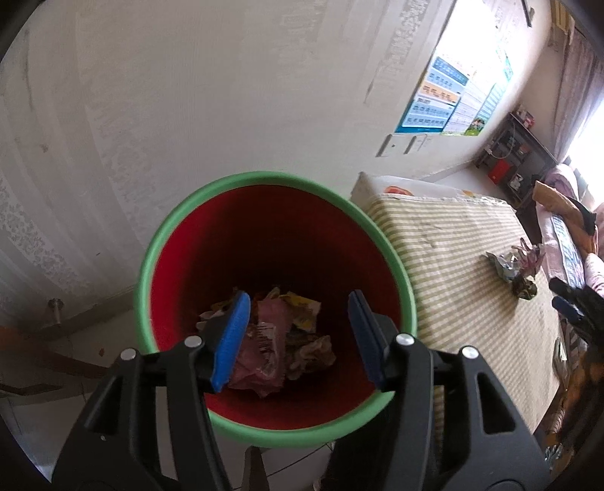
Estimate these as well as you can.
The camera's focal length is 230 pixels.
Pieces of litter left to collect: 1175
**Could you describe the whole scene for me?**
A gripper with blue-padded fingers is held open over a round bin with a green rim and a red inside, which has crumpled wrappers at the bottom. Beside it is a surface covered with a checked cloth, with some more crumpled wrappers on it. Behind are a pale patterned wall with printed sheets on it, a dark shelf and a bright curtained window.

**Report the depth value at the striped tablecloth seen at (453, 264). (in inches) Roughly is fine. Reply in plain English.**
The camera is 11 inches from the striped tablecloth seen at (453, 264).

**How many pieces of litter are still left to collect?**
There are 1175 pieces of litter left to collect.

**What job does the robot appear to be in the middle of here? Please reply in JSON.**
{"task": "putting crumpled trash into a bin"}

